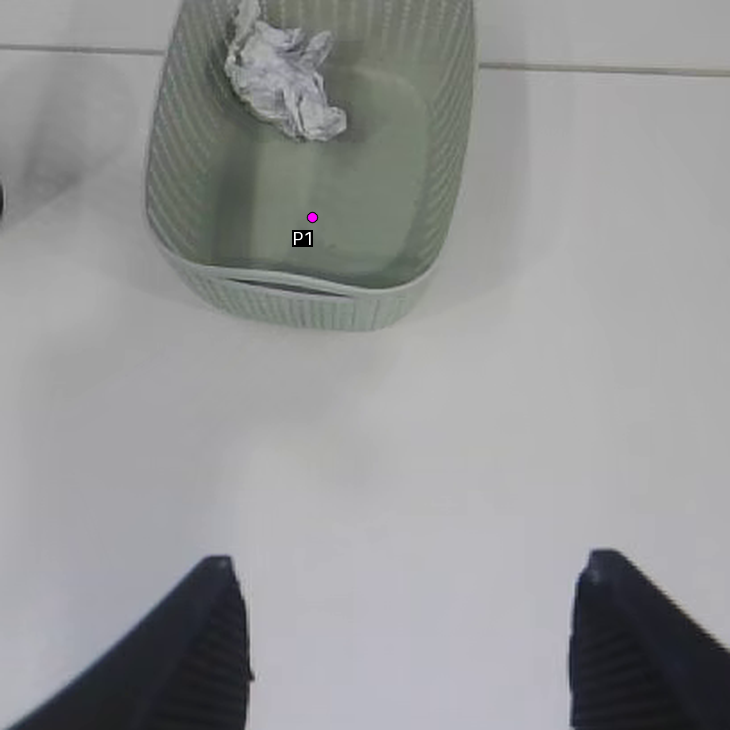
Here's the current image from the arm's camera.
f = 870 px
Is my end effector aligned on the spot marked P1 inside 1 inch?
No
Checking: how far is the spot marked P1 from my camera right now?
About 20.6 inches
